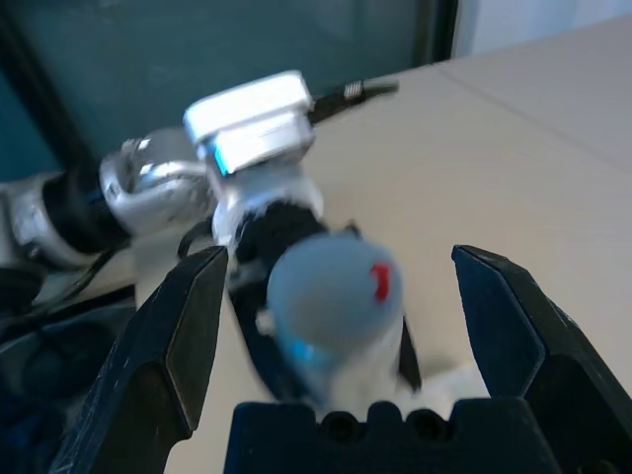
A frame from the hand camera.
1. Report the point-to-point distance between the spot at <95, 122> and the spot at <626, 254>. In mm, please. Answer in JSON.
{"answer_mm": 1288}
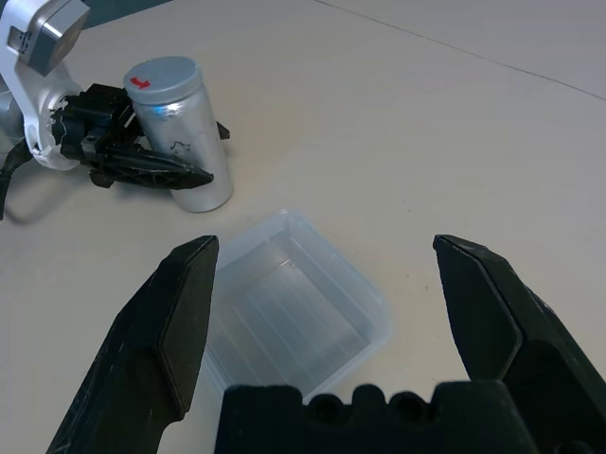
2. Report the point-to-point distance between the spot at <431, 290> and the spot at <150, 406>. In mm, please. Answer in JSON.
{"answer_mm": 234}
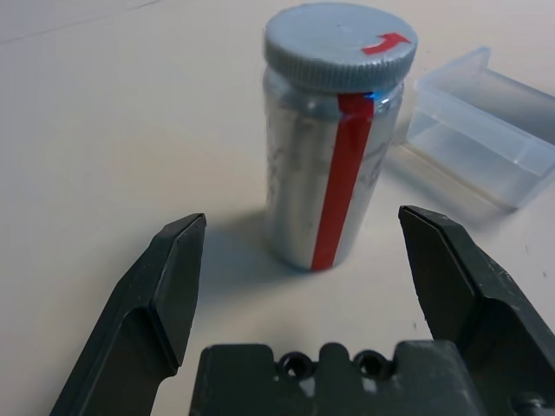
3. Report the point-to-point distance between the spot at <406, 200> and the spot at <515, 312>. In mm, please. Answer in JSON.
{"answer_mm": 169}
